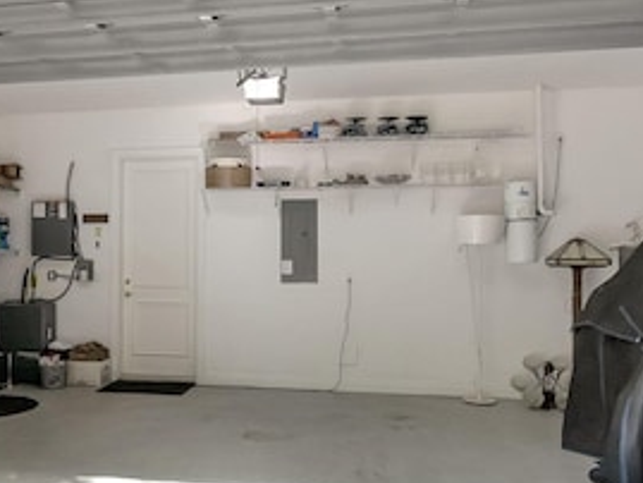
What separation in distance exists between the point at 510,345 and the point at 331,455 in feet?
8.86

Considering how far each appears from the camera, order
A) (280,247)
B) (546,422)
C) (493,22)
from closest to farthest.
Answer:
(493,22), (546,422), (280,247)

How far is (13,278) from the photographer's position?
23.0 feet

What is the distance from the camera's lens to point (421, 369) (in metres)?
6.67

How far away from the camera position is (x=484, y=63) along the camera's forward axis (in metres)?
5.65

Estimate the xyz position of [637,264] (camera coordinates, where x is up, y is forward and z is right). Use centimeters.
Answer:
(-16, 455, 194)

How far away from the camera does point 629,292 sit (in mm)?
4400

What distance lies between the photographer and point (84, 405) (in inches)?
227

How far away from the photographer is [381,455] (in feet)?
15.1

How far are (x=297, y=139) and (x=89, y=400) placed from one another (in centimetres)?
312

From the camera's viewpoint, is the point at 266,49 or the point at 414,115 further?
the point at 414,115

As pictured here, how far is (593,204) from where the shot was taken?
659 cm

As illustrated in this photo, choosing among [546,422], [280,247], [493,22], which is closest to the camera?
[493,22]

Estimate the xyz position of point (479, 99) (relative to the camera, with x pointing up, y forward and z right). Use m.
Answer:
(1.31, 6.70, 1.43)

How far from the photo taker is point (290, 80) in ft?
19.2

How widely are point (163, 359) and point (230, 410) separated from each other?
1534 millimetres

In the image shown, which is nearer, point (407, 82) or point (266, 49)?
point (266, 49)

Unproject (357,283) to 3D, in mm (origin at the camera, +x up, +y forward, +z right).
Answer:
(-425, 6752, 315)

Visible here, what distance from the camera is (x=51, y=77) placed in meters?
4.84

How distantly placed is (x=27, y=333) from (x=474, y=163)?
4692mm

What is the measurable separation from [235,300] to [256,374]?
79 centimetres

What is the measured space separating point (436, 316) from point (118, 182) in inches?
138
